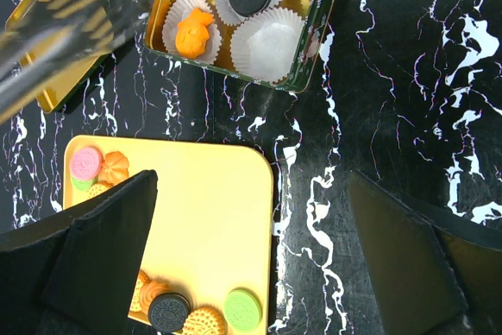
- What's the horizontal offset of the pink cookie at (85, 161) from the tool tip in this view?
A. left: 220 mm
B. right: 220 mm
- A
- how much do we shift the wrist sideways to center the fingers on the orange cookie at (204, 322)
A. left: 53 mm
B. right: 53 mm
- A
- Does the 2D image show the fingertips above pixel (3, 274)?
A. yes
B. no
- A
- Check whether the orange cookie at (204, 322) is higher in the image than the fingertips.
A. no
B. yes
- A
